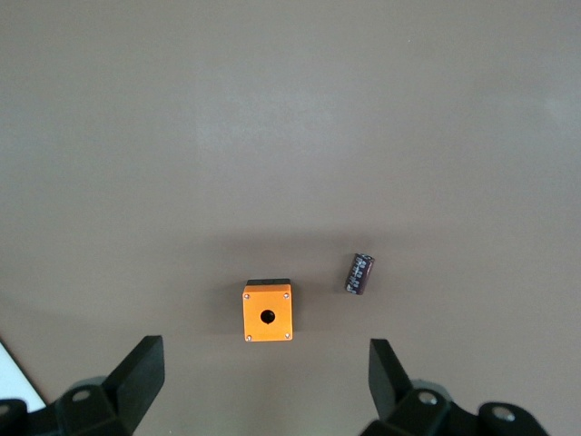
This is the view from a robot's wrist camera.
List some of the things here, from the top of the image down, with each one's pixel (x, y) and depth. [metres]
black cylindrical capacitor: [357, 279], 0.552 m
orange box: [266, 303], 0.519 m

